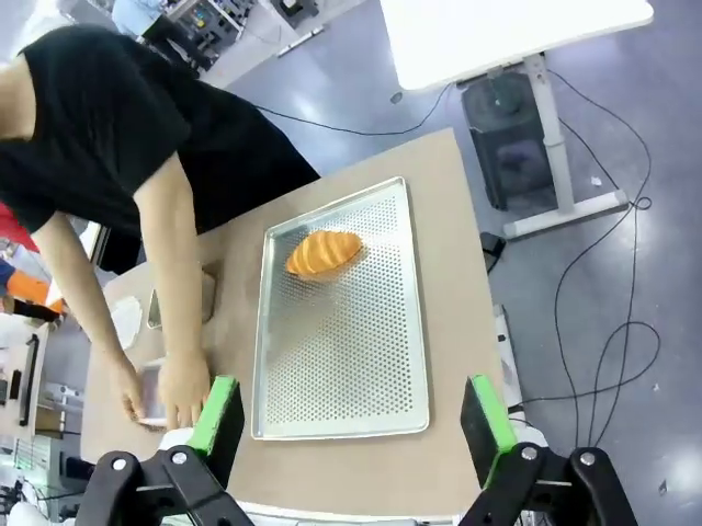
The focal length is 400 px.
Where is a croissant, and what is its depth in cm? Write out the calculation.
Position in the image: (323, 251)
Endpoints: (316, 231), (328, 270)
Size in pixels = √((328 − 316)² + (270 − 231)²) = 41 px
Actual size ≈ 6.6 cm
Depth = focal length × actual size / size in pixels = 400 × 6.6 / 41 = 64.4 cm
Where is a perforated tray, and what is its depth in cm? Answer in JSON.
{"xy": [340, 372], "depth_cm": 57.8}
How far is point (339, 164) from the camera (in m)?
2.113
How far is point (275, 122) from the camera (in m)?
2.694
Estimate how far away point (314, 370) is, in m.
0.603
